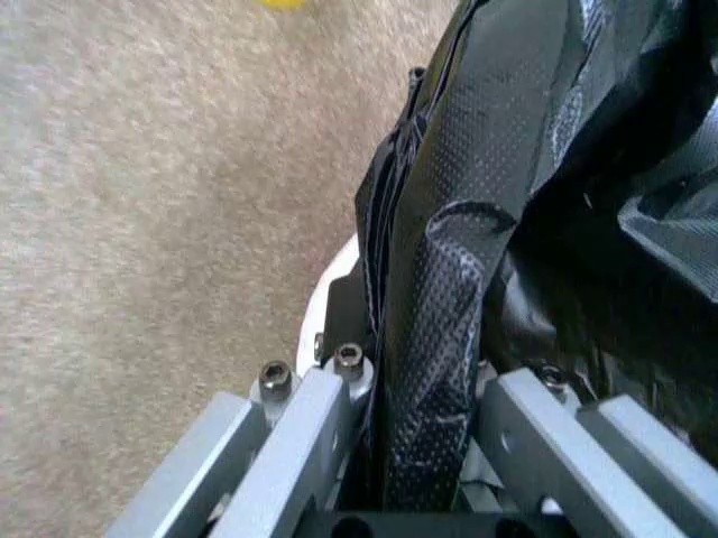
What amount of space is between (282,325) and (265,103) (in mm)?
146

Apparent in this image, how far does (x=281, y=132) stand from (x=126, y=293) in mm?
156

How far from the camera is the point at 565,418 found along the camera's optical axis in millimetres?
73

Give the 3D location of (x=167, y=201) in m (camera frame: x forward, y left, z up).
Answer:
(0.273, 0.142, 0.039)

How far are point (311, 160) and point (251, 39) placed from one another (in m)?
0.091

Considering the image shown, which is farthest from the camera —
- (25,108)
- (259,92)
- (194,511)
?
(259,92)

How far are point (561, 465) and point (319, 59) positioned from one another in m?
0.335

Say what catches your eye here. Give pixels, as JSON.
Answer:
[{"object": "black film", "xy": [432, 336]}]

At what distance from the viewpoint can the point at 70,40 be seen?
0.242 m

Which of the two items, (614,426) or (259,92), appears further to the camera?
(259,92)

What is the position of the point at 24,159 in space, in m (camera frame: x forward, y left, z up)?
(0.230, 0.213, 0.053)

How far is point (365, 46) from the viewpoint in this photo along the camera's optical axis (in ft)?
1.195

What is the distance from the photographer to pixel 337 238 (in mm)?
348

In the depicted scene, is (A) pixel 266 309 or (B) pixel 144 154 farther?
(A) pixel 266 309

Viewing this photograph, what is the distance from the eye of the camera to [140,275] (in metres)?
0.262

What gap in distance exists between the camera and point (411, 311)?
2.99 inches

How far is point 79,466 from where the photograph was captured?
24.0 cm

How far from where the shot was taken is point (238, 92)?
11.92 inches
